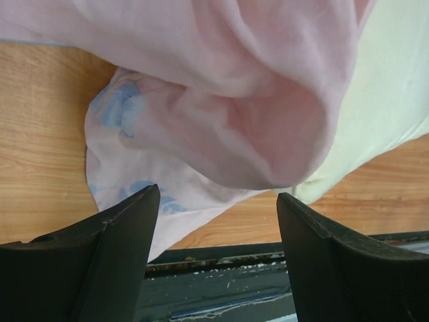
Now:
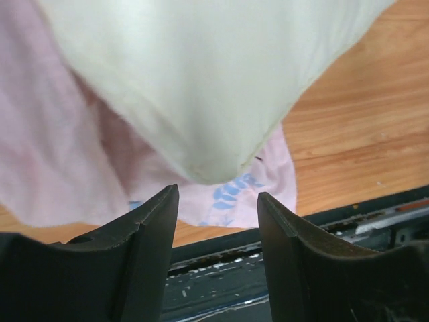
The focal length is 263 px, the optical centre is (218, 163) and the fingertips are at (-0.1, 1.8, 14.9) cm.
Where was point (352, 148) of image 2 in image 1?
[364, 199]
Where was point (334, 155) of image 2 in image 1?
[355, 201]
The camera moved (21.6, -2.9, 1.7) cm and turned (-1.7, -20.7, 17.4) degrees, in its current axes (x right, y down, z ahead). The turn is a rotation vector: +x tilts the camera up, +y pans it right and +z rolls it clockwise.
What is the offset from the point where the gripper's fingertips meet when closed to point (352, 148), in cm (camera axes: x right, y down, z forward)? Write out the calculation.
In image 1: (364, 199)
Lens distortion: small
Corrected for the turn = (364, 199) rotated by (1.7, 20.7, -17.4) degrees = (532, 123)
Parallax in x = 532 − 352 = 180 px
Pixels from centre = 532 − 218 = 314 px
Depth = (focal length × move right − pixels from centre × move ahead) / parallax = (263 × 21.6 − 314 × 1.7) / 180 = (5680.8 − 533.8) / 180 = 5147 / 180 = 28.6 cm
Right of the camera ≈ 14.8 cm
Down from the camera ≈ -1.6 cm
Offset = (right, down, depth) − fingertips = (14.8, -1.6, 28.6) − (-0.1, 1.8, 14.9) = (14.9, -3.4, 13.7) cm
Between the fingers? no
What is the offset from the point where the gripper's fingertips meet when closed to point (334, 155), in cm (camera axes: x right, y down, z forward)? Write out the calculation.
In image 1: (355, 201)
Lens distortion: small
Corrected for the turn = (355, 201) rotated by (1.7, 20.7, -17.4) degrees = (517, 130)
Parallax in x = 517 − 334 = 183 px
Pixels from centre = 517 − 218 = 299 px
Depth = (focal length × move right − pixels from centre × move ahead) / parallax = (263 × 21.6 − 299 × 1.7) / 183 = (5680.8 − 508.3) / 183 = 5172.5 / 183 = 28.3 cm
Right of the camera = (x − centre x) × depth / focal length = (334 − 218) × 28.3 / 263 = 12.5 cm
Down from the camera = (y − centre y) × depth / focal length = (155 − 163) × 28.3 / 263 = -0.9 cm
Offset = (right, down, depth) − fingertips = (12.5, -0.9, 28.3) − (-0.1, 1.8, 14.9) = (12.6, -2.7, 13.4) cm
Between the fingers? no
